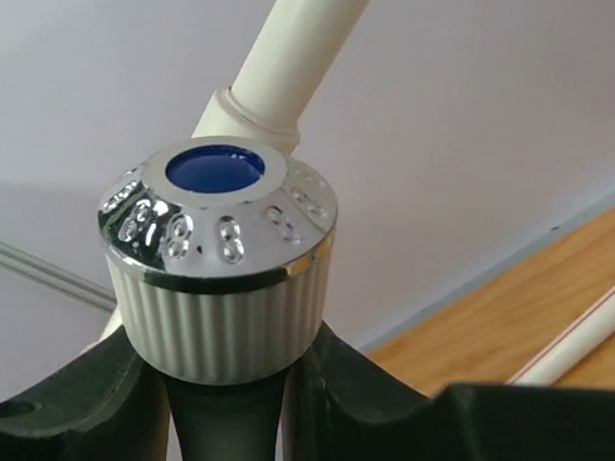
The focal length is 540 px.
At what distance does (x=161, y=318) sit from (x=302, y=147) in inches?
21.04

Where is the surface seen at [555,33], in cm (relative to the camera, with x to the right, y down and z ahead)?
(20.0, -16.2, 47.5)

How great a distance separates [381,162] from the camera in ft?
1.995

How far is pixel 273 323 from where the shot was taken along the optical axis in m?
0.089

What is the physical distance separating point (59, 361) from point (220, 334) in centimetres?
87.5

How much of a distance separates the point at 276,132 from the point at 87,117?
0.514 meters

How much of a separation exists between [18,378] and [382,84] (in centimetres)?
70.1

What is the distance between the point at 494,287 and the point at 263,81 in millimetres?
556

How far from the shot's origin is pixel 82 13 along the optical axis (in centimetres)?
51.2

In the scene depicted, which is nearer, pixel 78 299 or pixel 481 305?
pixel 481 305

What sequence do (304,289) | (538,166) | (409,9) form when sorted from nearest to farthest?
1. (304,289)
2. (409,9)
3. (538,166)

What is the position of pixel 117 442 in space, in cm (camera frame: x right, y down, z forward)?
(-2.7, 3.0, 7.2)

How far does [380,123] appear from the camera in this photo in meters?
0.569

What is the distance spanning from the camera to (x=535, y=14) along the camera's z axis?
18.32 inches

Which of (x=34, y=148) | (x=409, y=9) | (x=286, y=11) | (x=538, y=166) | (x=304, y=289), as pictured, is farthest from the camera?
(x=34, y=148)

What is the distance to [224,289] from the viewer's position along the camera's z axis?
0.081 m

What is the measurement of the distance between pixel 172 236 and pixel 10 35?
1.924 ft

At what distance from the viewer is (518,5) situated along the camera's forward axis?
463mm

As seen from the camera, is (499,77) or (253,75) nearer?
(253,75)

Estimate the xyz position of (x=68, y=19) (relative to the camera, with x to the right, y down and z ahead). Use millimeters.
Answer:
(-242, -215, 519)

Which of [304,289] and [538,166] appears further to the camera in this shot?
[538,166]

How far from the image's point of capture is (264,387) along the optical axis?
0.331ft

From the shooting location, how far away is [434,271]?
2.388ft
